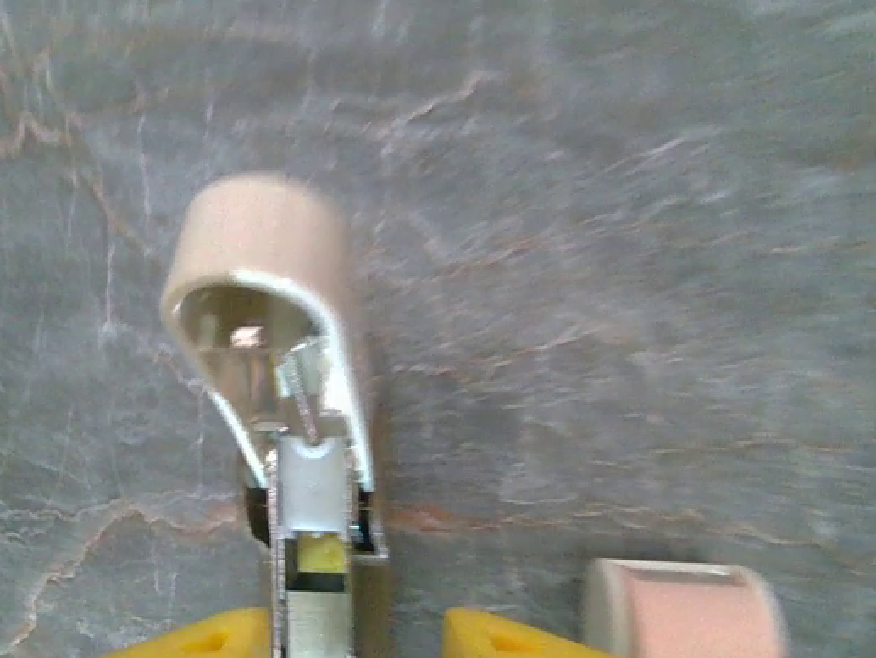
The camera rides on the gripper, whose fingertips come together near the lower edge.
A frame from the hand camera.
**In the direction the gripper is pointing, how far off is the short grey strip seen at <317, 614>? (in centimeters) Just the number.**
2.7

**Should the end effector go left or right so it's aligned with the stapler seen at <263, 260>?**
left

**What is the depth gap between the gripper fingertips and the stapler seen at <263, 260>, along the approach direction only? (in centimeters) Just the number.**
0.6

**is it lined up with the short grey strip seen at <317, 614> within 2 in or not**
yes

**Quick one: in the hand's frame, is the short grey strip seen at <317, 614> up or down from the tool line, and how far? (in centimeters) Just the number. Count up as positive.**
-2.2

